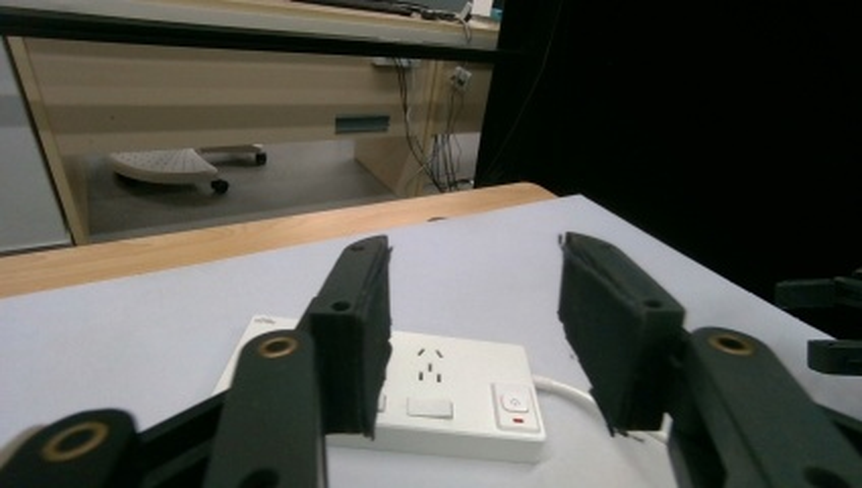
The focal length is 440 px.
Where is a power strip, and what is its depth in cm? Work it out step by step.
Position in the image: (456, 405)
Edge pixels: (434, 454), (445, 339)
Size in the image = √((445 − 434)² + (454 − 339)²) = 116 px
Real size ≈ 8.5 cm
Distance = focal length × real size / size in the image = 440 × 8.5 / 116 = 32.2 cm
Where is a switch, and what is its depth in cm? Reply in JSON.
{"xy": [423, 407], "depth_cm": 28.9}
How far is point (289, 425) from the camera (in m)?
0.054
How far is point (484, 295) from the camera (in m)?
0.442
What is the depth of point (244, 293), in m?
0.391
